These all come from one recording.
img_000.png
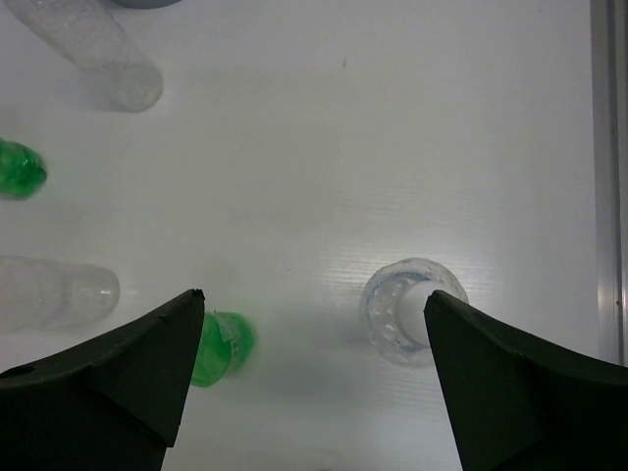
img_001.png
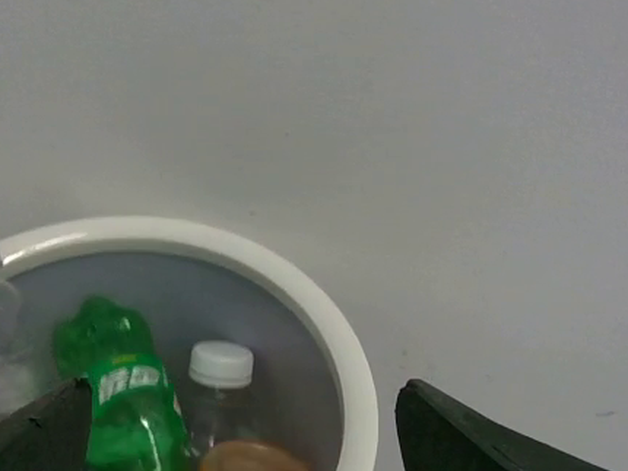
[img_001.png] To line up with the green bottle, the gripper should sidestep left.
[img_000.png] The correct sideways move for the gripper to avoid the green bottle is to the right.
